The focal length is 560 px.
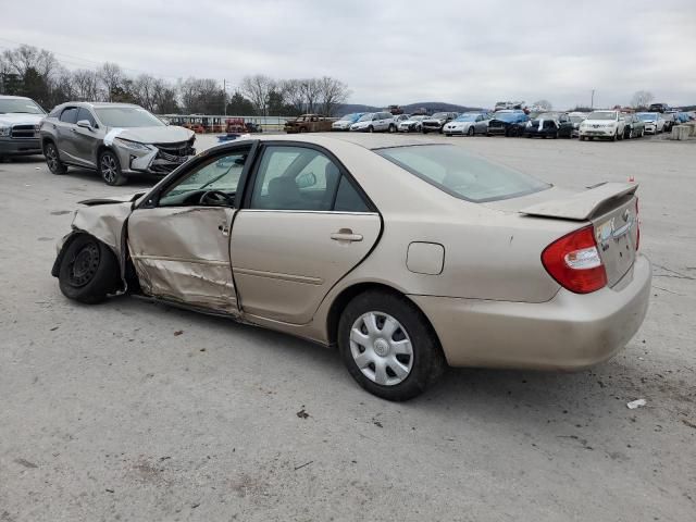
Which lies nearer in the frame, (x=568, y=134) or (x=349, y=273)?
(x=349, y=273)

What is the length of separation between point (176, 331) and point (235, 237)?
105 centimetres

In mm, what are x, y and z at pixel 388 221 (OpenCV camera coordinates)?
(220, -214, 3041)

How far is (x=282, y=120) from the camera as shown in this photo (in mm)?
63812

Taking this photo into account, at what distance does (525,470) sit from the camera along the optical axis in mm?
2627

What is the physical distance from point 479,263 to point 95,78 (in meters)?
88.7

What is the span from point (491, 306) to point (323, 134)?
5.66 feet

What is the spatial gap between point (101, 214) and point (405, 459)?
10.8ft

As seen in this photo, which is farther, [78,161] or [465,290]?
[78,161]

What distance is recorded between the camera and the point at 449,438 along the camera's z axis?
9.47 feet

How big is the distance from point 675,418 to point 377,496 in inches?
68.9

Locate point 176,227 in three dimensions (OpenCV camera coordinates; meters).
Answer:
(-1.24, -0.24, 4.07)

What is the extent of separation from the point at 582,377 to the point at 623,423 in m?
0.54

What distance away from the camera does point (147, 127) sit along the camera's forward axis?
11.8 meters

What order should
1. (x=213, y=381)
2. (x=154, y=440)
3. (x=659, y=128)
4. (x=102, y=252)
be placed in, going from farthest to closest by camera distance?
(x=659, y=128) → (x=102, y=252) → (x=213, y=381) → (x=154, y=440)

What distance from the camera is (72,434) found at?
9.57 feet

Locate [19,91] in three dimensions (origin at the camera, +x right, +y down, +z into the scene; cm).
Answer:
(-3966, -2039, 6788)

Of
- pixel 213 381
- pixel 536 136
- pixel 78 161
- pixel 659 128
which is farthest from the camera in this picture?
pixel 659 128

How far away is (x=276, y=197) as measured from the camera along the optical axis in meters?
3.63

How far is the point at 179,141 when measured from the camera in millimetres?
11578

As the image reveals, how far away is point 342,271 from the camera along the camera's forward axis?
3184mm

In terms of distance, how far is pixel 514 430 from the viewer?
9.74 feet
